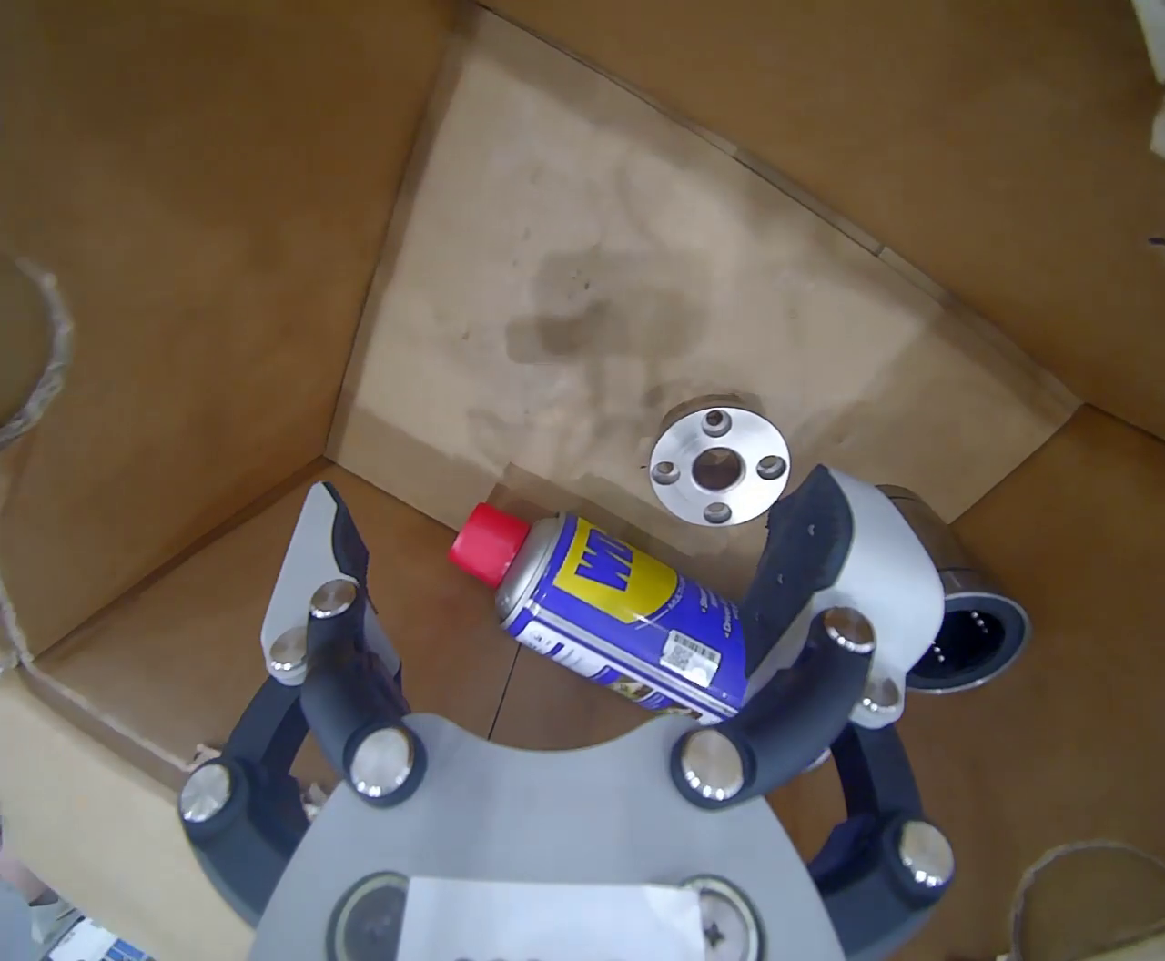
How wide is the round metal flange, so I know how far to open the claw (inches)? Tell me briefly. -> About 2.5 inches across.
